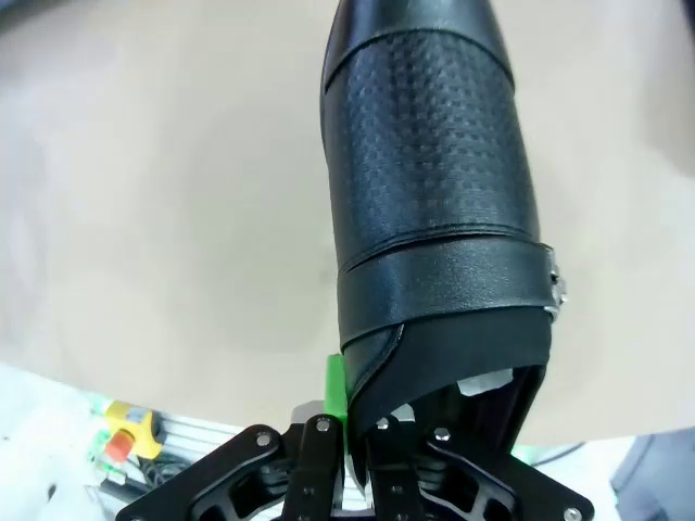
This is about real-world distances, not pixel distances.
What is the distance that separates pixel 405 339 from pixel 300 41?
0.218 metres

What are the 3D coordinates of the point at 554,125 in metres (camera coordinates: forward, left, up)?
(0.233, -0.142, 0.098)

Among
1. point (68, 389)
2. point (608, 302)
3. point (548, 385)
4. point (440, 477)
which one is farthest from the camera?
point (68, 389)

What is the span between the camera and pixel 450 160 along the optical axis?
0.096 metres

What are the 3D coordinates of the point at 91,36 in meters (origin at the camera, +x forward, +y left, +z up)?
(0.230, 0.205, 0.186)

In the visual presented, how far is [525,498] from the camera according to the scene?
0.230ft

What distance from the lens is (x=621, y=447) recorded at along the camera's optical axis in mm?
478

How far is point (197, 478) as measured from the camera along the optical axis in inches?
3.15

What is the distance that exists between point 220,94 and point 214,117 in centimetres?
1.7

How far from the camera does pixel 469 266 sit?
94 millimetres

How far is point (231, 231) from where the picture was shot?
0.913 feet

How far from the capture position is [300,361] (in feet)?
1.024

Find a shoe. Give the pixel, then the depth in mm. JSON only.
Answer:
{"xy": [429, 195], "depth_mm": 97}

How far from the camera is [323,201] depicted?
0.872ft

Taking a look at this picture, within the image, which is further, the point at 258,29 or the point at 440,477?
the point at 258,29

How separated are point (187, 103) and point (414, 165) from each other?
0.717 ft

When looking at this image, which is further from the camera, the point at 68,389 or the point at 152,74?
the point at 68,389

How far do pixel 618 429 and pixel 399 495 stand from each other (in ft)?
1.252
